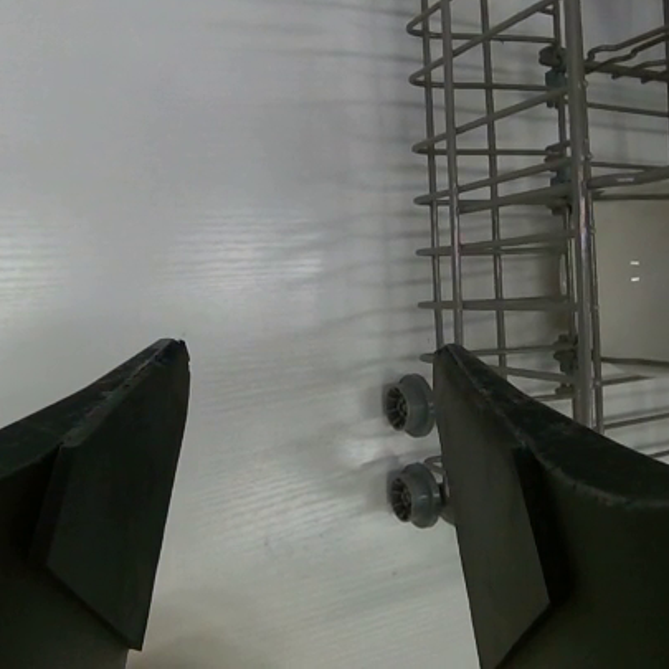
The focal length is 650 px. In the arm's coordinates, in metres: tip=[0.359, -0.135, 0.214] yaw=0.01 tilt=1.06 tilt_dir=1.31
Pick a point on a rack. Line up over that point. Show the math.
Rack: pixel (511, 78)
Where the gripper would land: (159, 353)
Gap right in the picture ~ 0.219 m
Gap up in the picture ~ 0.177 m
Picture right, in the arm's axes = (cos(yaw), sin(yaw)) = (cos(0.01), sin(0.01)) = (1.000, 0.010)
Picture up, in the arm's axes = (-sin(yaw), cos(yaw)) = (-0.010, 1.000)
Move = gap right * picture right + gap up * picture up = 0.219 * (1.000, 0.010) + 0.177 * (-0.010, 1.000) = (0.217, 0.179) m
Target = tip + move = (0.359, -0.135) + (0.217, 0.179) = (0.576, 0.044) m
Length of the move = sqrt(0.217**2 + 0.179**2) = 0.281 m
Lined up before moving (within 0.02 m)? 0.281 >= 0.02, so no
